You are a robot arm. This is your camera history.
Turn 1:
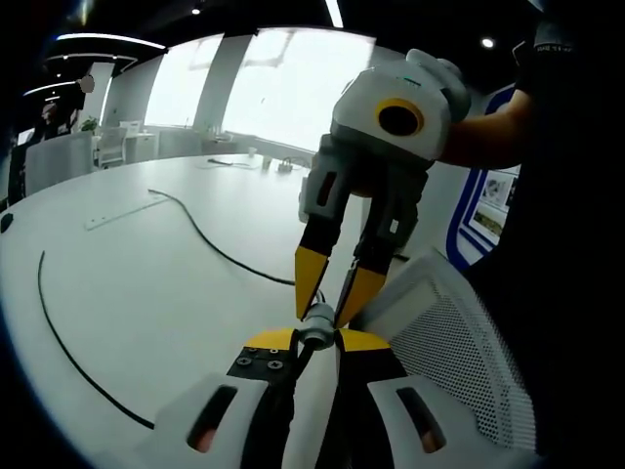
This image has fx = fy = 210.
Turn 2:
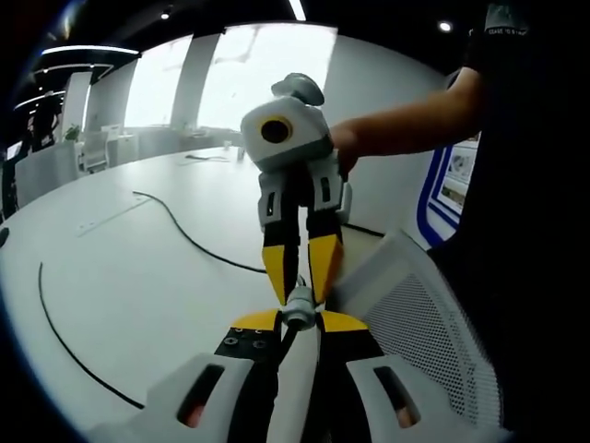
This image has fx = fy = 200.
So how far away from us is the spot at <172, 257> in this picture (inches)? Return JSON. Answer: {"result_in": 12.5}
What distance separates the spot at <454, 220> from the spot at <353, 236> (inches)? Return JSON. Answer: {"result_in": 52.1}
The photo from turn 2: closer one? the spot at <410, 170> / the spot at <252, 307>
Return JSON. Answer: {"result": "spot at <252, 307>"}
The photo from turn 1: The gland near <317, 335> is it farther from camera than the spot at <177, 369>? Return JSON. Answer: {"result": false}
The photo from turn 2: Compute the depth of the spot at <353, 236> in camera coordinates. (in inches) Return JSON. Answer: {"result_in": 96.1}
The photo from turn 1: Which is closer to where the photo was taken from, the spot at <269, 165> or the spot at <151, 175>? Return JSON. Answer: {"result": "spot at <151, 175>"}
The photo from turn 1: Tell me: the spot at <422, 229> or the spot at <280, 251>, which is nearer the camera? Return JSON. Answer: {"result": "spot at <280, 251>"}
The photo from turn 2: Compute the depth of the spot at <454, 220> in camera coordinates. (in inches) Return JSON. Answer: {"result_in": 51.4}
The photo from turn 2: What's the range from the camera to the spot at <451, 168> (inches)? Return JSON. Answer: {"result_in": 55.2}
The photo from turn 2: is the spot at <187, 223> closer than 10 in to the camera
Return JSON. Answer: {"result": false}
